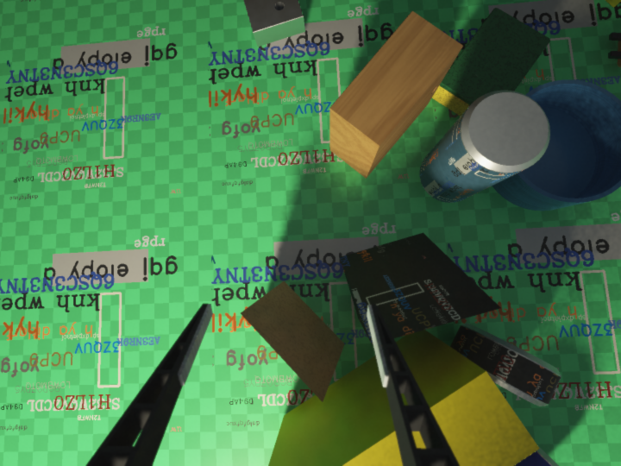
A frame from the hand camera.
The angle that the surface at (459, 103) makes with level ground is 89°.
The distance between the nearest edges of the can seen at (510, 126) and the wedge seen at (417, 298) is 4 cm.
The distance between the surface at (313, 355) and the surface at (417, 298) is 11 cm.
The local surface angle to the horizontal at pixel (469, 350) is 64°.
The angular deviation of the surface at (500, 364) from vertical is 61°.
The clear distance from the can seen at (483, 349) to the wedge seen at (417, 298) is 3 cm.
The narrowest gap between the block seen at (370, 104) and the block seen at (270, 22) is 12 cm.
